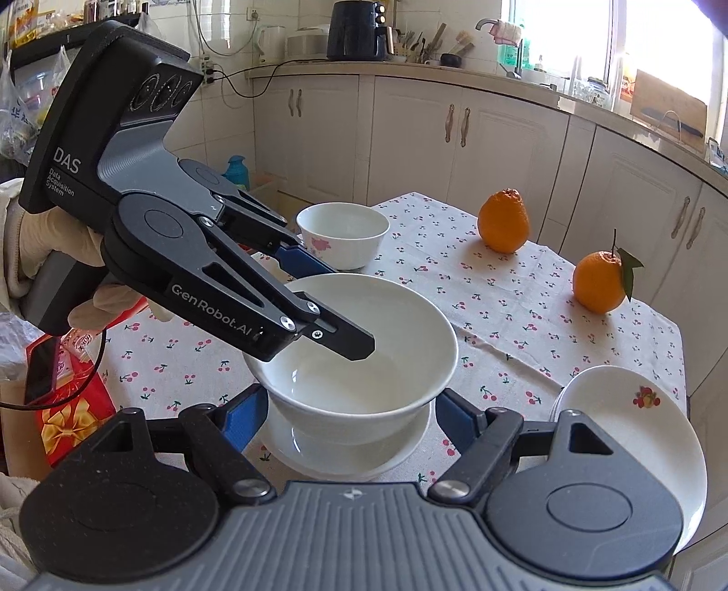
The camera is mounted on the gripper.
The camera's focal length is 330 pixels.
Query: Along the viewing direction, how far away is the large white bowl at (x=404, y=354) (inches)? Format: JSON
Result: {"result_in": 7.1}
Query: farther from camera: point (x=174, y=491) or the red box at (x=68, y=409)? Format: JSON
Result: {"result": "red box at (x=68, y=409)"}
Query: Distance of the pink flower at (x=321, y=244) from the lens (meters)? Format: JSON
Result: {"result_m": 0.359}
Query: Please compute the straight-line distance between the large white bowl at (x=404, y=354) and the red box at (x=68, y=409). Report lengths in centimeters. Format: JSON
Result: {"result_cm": 49.1}
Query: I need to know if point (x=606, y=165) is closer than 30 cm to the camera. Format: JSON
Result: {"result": false}
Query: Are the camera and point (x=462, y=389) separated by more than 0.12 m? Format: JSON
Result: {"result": true}
